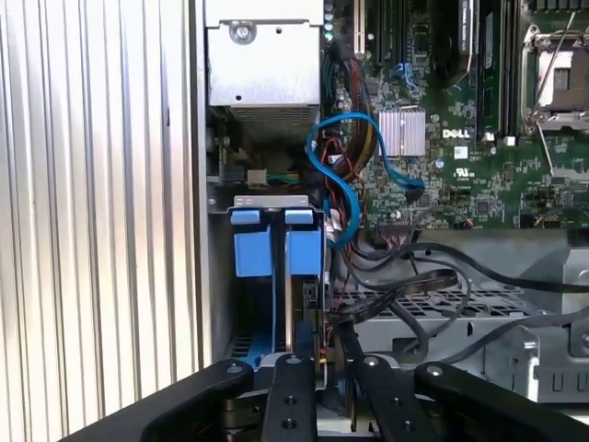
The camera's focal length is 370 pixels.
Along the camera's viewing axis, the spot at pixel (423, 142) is 0.340 m out.
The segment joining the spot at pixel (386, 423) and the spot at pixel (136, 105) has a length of 0.371 m.
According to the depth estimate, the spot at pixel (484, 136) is 0.334 m from the camera.
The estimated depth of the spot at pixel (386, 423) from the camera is 0.078 m.
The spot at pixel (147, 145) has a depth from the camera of 0.363 m.
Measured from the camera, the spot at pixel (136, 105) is 0.361 m away.
